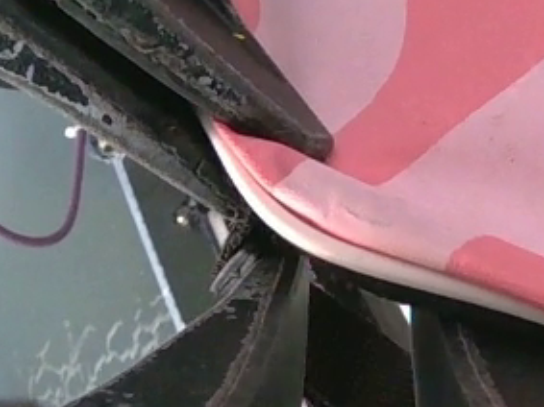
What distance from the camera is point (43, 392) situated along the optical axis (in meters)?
0.70

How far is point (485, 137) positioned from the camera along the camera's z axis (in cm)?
13.1

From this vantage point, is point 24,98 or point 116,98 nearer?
point 116,98

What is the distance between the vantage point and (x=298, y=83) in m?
0.14

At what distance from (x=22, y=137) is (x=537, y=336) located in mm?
679

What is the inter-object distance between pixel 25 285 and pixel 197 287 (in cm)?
26.2

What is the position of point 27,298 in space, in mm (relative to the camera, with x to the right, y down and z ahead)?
(-199, 77, 719)

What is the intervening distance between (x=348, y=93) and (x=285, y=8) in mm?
22

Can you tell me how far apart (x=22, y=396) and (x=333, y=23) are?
65.4 cm

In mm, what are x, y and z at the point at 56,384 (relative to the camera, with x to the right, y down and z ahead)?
(-164, 140, 675)

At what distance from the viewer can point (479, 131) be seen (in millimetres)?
132

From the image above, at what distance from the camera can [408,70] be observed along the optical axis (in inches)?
5.42

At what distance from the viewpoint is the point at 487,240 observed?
110 millimetres

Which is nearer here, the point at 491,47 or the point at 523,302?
the point at 523,302

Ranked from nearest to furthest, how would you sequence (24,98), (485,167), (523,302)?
(523,302) < (485,167) < (24,98)

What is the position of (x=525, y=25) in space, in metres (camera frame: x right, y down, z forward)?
(0.044, -0.031, 0.139)

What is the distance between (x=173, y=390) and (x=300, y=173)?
0.04 m

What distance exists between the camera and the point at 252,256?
0.425ft

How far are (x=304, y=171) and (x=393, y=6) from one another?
0.138 ft

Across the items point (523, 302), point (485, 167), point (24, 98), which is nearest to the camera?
point (523, 302)

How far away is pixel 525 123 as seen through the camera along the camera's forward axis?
132 mm

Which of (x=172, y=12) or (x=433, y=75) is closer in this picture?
(x=172, y=12)

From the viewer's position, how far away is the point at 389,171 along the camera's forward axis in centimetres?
12.8
